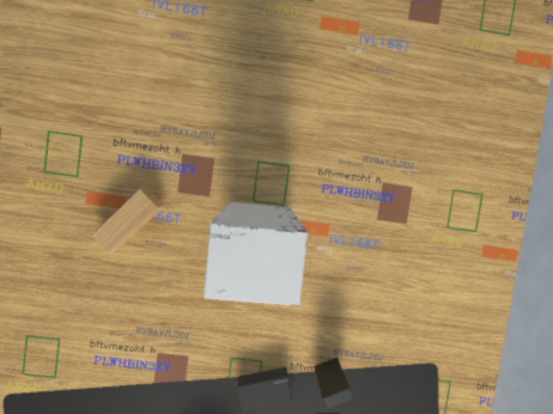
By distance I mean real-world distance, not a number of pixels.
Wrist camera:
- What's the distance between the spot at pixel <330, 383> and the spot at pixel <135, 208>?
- ~314mm
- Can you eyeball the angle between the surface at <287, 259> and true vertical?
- ~90 degrees
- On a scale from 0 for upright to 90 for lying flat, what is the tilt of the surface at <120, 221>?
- ~90 degrees
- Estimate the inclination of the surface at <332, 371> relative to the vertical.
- ~0 degrees
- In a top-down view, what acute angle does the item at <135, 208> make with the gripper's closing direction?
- ~44 degrees
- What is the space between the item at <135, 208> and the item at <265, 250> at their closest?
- ~82mm
